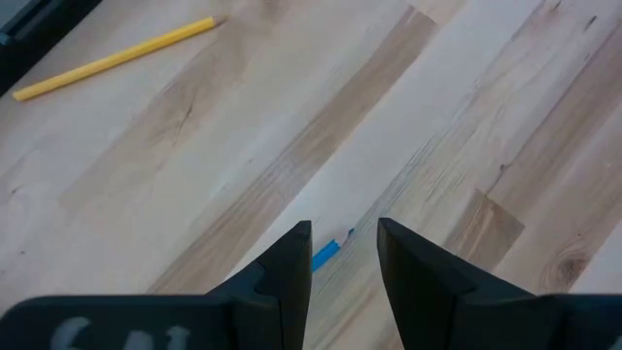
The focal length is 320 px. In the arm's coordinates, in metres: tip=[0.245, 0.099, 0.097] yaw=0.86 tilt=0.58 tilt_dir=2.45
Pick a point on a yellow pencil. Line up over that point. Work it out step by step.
Yellow pencil: at (201, 25)
Where the gripper would land: (332, 243)
Offset right in the picture ≈ -0.098 m
Offset up in the picture ≈ 0.163 m
Picture right, in the arm's axes = (cos(yaw), sin(yaw)) = (cos(0.86), sin(0.86)) = (0.652, 0.758)
Picture up, in the arm's axes = (-sin(yaw), cos(yaw)) = (-0.758, 0.652)
Move = offset right * picture right + offset up * picture up = -0.098 * (0.652, 0.758) + 0.163 * (-0.758, 0.652) = (-0.187, 0.032) m
New position = tip + move = (0.245, 0.099) + (-0.187, 0.032) = (0.058, 0.131) m
Length of the move = sqrt((-0.187)^2 + 0.032^2) = 0.190 m
Lined up to begin with (within 0.02 m)? 0.190 >= 0.02, so no
